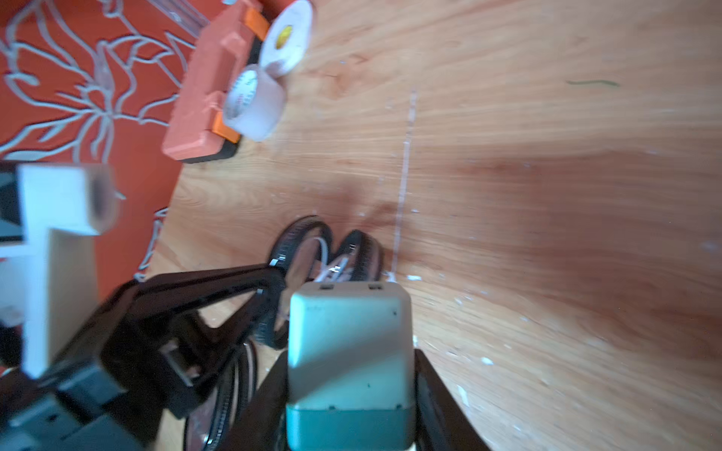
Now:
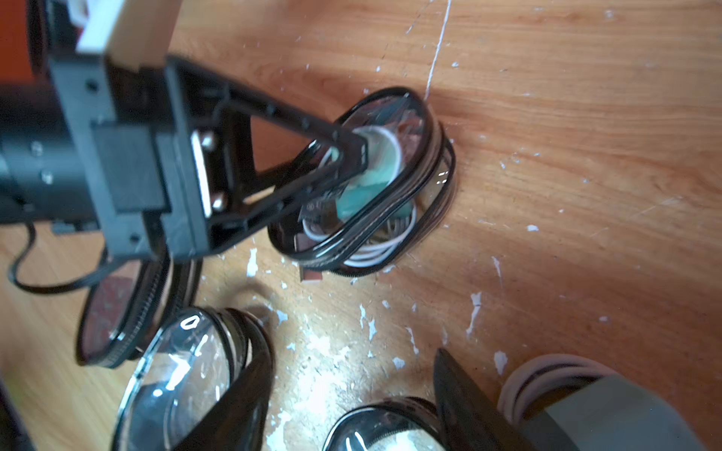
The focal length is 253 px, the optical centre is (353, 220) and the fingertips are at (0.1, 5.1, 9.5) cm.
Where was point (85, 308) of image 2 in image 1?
[185, 430]
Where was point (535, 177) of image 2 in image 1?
[485, 313]
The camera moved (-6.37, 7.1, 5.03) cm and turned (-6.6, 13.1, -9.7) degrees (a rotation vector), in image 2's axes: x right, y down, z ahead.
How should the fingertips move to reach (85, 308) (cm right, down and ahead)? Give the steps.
Match in image 1: (185, 430)
Lens distortion: small, but non-square pixels can throw off triangulation
Estimated depth ~ 19.3 cm
Right of the camera ~ -20.5 cm
Down from the camera ~ 6.4 cm
From the fingertips = (right, down, depth) - fingertips = (-20.5, 6.4, 19.3) - (0.1, 5.1, 9.5) = (-20.6, 1.3, 9.8) cm
Between the fingers? no
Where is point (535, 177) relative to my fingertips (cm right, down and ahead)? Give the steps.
Match in image 1: (485, 313)
Lens distortion: small
Without the rotation = (485, 313) rotated by (6.6, -13.1, 9.7) degrees = (402, 289)
Disparity in x = 402 - 535 = -133 px
Pixels from centre = 402 - 353 = 49 px
Depth = (focal length * move right - pixels from centre * move ahead) / disparity = (253 * (-6.37) - 49 * 5.03) / (-133) = (-1611.61 - 246.47) / (-133) = -1858.08 / (-133) = 14.0 cm
Right of the camera ~ 10.2 cm
Down from the camera ~ -2.2 cm
From the fingertips = (right, down, depth) - fingertips = (10.2, -2.2, 14.0) - (0.1, 5.1, 9.5) = (10.1, -7.3, 4.5) cm
Between the fingers? no
